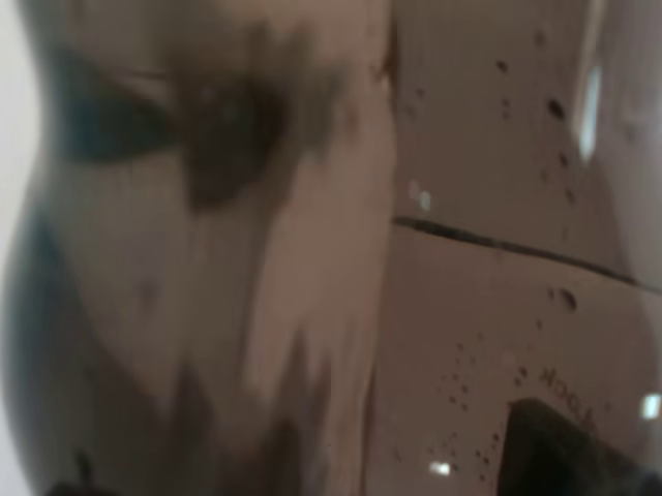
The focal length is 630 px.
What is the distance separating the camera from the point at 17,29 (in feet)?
0.711

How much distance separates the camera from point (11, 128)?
0.224m

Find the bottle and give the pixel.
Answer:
(259,258)

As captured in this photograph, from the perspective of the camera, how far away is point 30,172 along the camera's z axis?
0.756 feet

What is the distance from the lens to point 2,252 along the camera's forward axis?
0.734 feet
